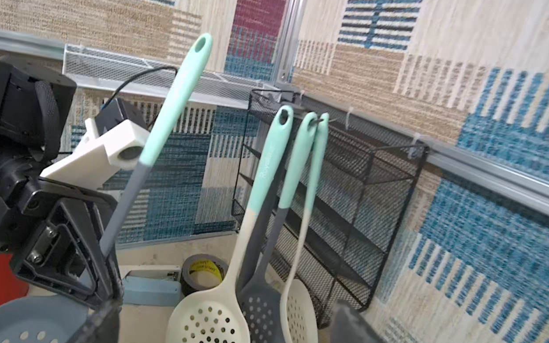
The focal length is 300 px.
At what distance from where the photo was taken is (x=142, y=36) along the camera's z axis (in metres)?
0.556

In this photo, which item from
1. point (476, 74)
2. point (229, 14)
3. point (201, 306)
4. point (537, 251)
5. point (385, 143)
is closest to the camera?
point (201, 306)

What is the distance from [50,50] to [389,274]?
707 mm

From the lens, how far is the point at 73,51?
1.530ft

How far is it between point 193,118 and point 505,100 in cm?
55.8

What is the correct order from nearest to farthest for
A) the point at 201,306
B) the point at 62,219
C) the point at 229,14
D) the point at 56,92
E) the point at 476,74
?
the point at 62,219
the point at 56,92
the point at 201,306
the point at 476,74
the point at 229,14

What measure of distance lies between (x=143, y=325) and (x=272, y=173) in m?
0.383

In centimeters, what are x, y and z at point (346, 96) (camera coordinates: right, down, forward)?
(14.1, -14.5, 63.0)

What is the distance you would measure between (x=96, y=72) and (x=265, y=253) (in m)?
0.421

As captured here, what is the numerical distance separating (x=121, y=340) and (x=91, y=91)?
433 millimetres

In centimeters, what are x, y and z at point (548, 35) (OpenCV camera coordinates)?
(31.7, -15.1, 40.1)

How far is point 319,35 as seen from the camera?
682mm

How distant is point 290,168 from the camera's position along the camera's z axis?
332mm

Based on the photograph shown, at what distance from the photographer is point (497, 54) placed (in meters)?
0.440

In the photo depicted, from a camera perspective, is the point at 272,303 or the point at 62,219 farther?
the point at 272,303

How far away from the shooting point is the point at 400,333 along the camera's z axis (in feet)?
1.869

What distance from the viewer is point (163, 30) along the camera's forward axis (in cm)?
57.7

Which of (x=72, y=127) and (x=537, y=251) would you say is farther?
(x=72, y=127)

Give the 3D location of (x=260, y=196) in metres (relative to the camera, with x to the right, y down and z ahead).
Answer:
(-0.017, 0.024, 0.324)

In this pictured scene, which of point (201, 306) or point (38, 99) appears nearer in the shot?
point (38, 99)

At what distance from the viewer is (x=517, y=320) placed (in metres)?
0.449

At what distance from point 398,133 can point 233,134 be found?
16.13 inches

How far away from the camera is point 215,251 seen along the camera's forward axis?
738 millimetres
